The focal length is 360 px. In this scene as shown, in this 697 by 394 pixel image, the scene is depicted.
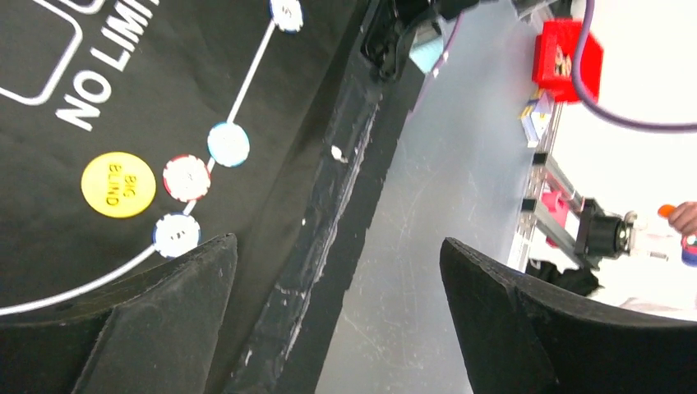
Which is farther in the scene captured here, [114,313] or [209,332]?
[209,332]

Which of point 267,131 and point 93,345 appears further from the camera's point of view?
point 267,131

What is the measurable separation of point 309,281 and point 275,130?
0.17 m

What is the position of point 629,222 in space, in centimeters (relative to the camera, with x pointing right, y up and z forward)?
(68.5, -5.2, 83.7)

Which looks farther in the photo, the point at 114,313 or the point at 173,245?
the point at 173,245

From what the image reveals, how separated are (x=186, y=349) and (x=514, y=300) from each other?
91 millimetres

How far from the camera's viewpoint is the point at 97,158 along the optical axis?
271 millimetres

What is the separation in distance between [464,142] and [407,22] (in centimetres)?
21.9

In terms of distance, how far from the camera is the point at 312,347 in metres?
0.41

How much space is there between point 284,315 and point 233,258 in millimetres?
256

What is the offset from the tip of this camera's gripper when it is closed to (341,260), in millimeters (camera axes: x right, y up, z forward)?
(2, -55, 280)

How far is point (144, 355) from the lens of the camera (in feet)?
0.27

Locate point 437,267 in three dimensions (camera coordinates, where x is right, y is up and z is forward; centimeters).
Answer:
(14.9, -10.4, 55.2)

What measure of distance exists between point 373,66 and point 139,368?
432mm

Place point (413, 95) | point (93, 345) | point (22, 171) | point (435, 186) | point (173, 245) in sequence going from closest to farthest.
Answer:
point (93, 345) → point (22, 171) → point (173, 245) → point (413, 95) → point (435, 186)

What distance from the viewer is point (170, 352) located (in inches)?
3.70

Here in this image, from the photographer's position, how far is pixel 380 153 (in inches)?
18.23

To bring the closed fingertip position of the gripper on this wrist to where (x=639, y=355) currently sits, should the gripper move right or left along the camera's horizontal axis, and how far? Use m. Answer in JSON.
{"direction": "right", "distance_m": 0.045}

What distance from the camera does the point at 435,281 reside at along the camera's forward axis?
0.55 metres

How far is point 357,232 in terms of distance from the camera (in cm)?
44.3

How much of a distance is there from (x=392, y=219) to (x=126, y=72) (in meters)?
0.34

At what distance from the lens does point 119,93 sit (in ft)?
0.91

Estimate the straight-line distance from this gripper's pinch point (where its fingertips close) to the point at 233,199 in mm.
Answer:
218

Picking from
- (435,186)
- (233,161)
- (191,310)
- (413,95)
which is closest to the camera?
(191,310)

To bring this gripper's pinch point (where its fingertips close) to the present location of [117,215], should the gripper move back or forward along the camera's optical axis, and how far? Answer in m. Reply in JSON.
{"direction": "forward", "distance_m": 0.131}

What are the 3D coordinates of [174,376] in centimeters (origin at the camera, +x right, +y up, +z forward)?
(-4.6, -4.8, 9.6)

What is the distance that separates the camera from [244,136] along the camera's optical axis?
13.57 inches
